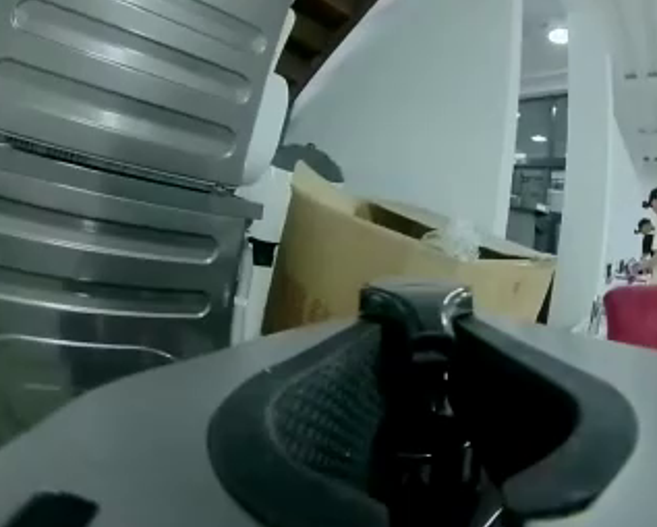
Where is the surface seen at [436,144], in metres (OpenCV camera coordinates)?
(0.423, -0.468, 1.130)

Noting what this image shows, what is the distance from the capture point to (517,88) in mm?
875

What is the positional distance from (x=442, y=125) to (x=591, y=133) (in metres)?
0.975

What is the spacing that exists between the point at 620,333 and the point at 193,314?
22.30 inches

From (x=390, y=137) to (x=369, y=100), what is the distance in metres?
0.314

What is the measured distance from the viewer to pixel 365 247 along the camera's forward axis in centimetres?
57.5

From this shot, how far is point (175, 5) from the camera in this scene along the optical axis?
1.227ft

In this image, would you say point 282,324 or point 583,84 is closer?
point 282,324

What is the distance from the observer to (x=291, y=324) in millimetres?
793

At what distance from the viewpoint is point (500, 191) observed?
929 mm

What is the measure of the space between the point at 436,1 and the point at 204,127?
4.528ft

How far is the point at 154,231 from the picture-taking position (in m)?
0.480

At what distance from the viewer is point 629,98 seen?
80.85 inches

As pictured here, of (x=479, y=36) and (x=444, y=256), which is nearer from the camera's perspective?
(x=444, y=256)

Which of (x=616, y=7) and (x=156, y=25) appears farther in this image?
(x=616, y=7)

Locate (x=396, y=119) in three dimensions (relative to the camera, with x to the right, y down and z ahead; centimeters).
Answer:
(30.0, -66.1, 131.4)

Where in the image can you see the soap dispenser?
[421,442]

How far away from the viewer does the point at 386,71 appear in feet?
4.530
